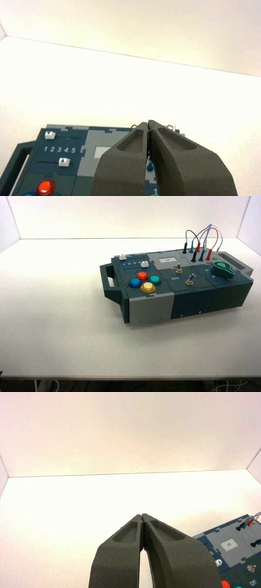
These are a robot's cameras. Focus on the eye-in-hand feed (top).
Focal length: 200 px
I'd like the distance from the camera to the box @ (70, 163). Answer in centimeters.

Roughly 37.4 cm from the viewpoint.

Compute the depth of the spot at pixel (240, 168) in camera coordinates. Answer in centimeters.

42.5 cm or so.

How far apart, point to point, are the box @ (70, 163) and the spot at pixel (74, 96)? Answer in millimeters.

About 267 mm apart.

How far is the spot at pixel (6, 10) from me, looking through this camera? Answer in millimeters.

Roughly 754 mm from the viewpoint.

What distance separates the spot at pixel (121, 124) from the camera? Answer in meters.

Somewhere near 0.524 m.

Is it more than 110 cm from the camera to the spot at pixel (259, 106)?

No.

